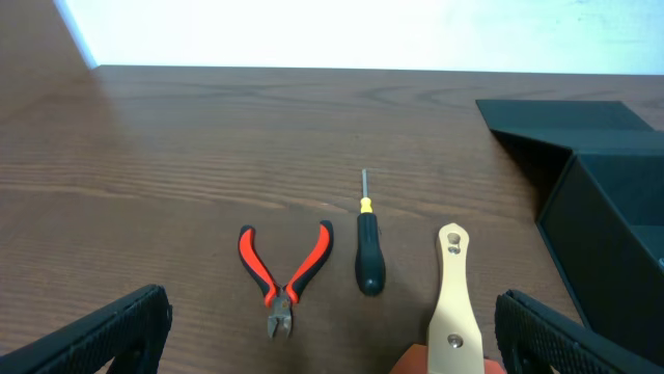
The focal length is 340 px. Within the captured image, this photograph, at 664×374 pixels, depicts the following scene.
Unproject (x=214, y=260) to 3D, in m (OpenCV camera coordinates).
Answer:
(-0.106, 0.064, 0.296)

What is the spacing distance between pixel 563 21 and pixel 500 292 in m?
0.487

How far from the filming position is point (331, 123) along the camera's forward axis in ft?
1.526

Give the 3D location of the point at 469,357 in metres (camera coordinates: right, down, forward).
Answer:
(0.085, 0.107, 0.211)

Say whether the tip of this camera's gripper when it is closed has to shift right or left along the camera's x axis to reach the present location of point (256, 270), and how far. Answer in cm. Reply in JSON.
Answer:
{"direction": "left", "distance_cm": 6.1}

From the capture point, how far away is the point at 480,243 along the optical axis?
0.298 m

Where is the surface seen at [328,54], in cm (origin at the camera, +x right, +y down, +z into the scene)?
(-1.1, -24.1, 61.0)

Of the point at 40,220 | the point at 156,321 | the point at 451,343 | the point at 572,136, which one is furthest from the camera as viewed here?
the point at 40,220

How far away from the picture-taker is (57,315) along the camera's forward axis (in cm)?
26.1

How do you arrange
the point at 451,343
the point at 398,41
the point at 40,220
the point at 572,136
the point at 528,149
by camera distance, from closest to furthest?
1. the point at 451,343
2. the point at 572,136
3. the point at 40,220
4. the point at 528,149
5. the point at 398,41

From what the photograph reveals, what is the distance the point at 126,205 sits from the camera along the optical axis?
1.163 ft

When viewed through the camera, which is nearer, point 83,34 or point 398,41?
point 398,41

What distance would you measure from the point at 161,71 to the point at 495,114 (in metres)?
0.590

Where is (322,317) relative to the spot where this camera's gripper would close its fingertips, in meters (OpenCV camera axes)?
(-0.008, 0.063, 0.157)

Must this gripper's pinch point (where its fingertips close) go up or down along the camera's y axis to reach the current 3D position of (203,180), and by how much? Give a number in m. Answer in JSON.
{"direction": "up", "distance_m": 0.042}

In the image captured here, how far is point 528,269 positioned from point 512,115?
0.261 m

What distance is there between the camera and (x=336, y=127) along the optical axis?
0.457m

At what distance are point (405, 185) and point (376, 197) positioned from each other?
3.7 centimetres

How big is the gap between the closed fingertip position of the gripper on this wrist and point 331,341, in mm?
162

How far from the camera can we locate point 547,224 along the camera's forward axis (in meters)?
0.297

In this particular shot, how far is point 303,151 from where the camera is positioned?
1.368ft

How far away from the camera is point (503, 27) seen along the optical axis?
0.539m

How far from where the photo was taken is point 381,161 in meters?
0.394

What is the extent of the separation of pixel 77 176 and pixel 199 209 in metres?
0.178

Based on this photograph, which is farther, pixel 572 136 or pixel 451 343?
pixel 572 136

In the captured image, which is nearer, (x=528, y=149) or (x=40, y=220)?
(x=40, y=220)

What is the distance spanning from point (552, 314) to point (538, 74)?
612 mm
